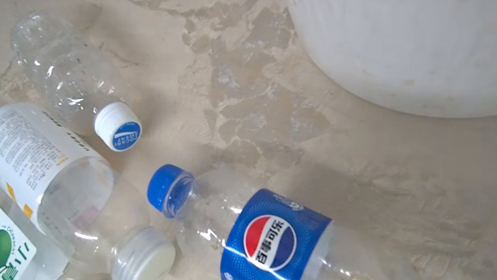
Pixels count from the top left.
The true width of the white bottle at (73, 74) is 6cm.
The true width of the white cap at (118, 126) is 3cm.
The estimated depth of the white bottle at (73, 74) from the camera is 28cm.
A string stretched from the white cap at (118, 126) to the white bottle at (73, 74) would measure 6cm.
